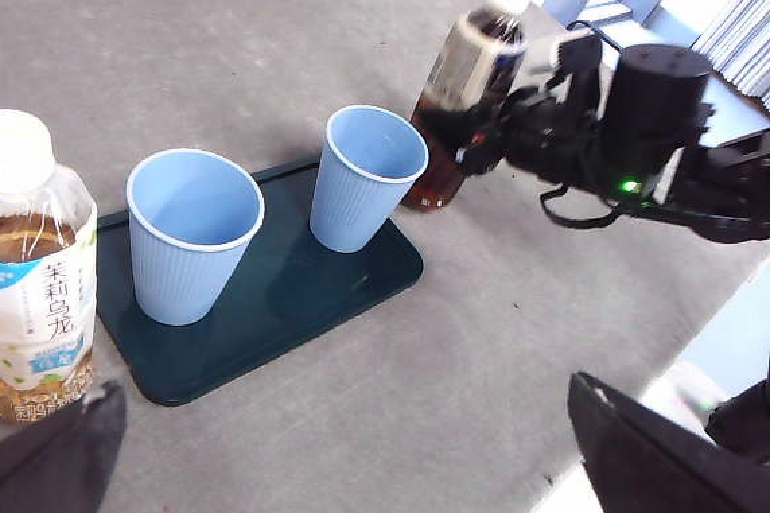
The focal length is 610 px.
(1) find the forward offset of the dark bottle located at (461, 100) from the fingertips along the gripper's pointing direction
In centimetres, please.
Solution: 41.4 centimetres
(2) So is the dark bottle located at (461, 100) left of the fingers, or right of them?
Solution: Right
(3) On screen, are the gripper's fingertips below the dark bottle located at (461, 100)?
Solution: Yes
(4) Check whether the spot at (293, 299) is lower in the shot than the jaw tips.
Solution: No
